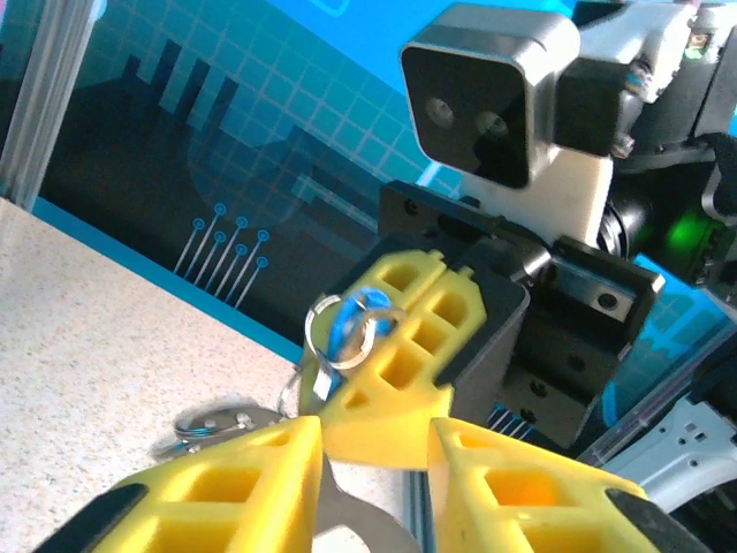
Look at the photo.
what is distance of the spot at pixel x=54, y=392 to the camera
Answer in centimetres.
43.6
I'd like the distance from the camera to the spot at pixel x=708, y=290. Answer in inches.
8.8
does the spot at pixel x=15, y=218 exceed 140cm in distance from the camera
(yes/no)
No
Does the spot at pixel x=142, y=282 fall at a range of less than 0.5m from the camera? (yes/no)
No
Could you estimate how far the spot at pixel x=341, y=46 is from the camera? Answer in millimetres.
572
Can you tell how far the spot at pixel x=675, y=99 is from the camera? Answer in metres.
0.169
